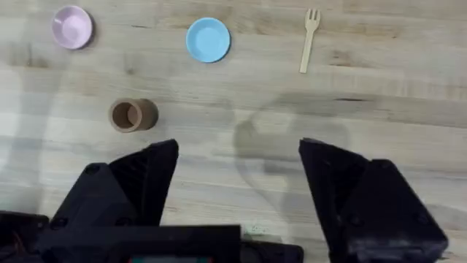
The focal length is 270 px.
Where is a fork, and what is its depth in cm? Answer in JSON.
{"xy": [314, 14], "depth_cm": 47.0}
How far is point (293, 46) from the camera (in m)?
0.477
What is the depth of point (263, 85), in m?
0.485
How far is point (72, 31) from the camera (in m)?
0.497
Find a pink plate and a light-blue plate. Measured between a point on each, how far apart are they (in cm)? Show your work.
Pink plate: at (71, 23), depth: about 49.6 cm
Light-blue plate: at (208, 36), depth: about 48.1 cm
Offset in the image plane: about 25.7 cm
Depth offset = 49.6 - 48.1 = 1.5 cm
Distance = sqrt(offset in the image plane^2 + depth offset^2) = sqrt(25.7^2 + 1.5^2) = 25.7 cm
